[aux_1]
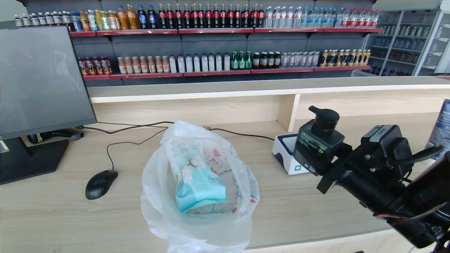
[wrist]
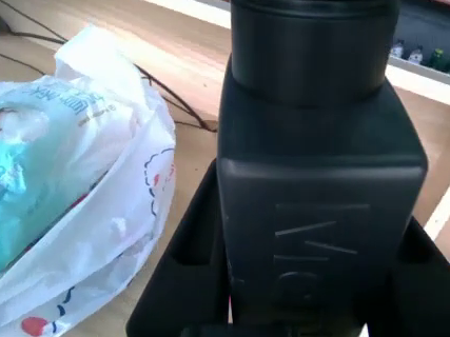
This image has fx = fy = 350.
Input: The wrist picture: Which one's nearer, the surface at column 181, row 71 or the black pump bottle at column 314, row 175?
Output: black pump bottle at column 314, row 175
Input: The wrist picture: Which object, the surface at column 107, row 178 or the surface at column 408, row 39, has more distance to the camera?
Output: surface at column 408, row 39
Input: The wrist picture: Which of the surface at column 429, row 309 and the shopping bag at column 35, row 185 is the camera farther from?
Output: shopping bag at column 35, row 185
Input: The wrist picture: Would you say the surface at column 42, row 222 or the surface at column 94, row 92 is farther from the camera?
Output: surface at column 94, row 92
